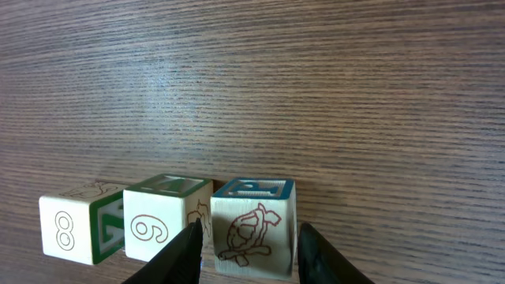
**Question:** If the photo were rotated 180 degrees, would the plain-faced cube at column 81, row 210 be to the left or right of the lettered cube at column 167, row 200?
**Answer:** Right.

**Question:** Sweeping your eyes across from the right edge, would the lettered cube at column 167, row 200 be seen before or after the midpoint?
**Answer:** After.

